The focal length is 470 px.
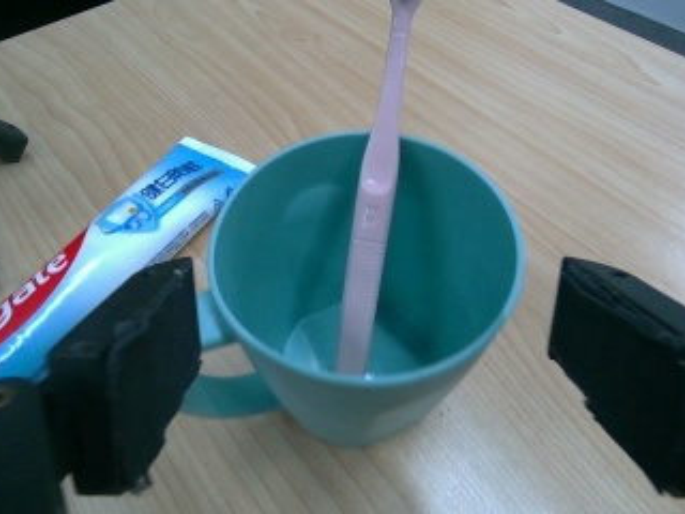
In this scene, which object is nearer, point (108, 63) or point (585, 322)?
point (585, 322)

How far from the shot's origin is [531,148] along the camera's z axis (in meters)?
0.294

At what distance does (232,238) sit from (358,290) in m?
0.046

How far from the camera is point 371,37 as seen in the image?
367mm

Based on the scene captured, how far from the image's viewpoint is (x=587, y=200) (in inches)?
10.59

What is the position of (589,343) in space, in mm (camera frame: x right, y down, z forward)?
(45, 16, 85)

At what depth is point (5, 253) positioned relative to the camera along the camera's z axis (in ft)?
0.835

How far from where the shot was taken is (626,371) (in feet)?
0.253

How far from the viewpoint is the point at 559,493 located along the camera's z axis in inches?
7.22

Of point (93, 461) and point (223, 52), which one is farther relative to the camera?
point (223, 52)

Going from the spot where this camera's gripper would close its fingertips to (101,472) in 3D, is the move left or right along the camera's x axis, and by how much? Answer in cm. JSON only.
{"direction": "left", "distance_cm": 4.2}

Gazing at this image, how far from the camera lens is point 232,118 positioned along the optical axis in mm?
315

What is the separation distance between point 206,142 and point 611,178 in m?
0.251

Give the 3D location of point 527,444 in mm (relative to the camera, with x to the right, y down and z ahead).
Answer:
(77, 78, 194)

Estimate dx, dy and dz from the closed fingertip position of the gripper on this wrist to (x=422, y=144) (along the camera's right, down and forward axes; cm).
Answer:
(1.9, -4.3, 3.9)

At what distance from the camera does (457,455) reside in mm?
192

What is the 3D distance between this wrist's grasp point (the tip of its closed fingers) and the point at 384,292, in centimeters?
10.8

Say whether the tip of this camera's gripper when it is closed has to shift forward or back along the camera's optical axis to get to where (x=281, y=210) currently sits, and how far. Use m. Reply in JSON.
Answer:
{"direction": "forward", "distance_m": 0.053}

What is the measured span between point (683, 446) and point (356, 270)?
10.3 centimetres

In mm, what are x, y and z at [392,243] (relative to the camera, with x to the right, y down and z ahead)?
(21, -6, 191)

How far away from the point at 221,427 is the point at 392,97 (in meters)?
0.150

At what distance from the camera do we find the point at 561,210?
26.5 centimetres

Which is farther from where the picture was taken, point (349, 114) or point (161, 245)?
point (349, 114)

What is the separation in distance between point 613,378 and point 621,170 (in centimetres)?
24.8

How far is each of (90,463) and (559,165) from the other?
0.947 feet

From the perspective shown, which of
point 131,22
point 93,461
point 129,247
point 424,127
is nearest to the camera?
point 93,461

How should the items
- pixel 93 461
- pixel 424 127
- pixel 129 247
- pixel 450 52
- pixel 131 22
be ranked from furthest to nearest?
pixel 131 22 → pixel 450 52 → pixel 424 127 → pixel 129 247 → pixel 93 461
